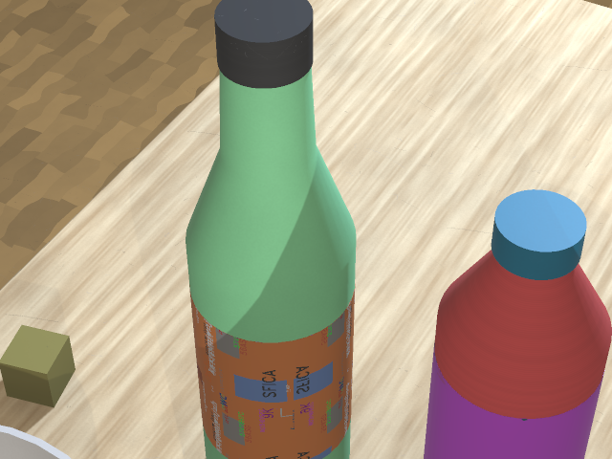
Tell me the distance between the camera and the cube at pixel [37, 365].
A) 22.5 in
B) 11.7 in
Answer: A)
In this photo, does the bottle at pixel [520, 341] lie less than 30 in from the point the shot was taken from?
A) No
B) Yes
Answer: B)
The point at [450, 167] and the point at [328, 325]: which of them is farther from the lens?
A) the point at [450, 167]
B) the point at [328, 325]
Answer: A)
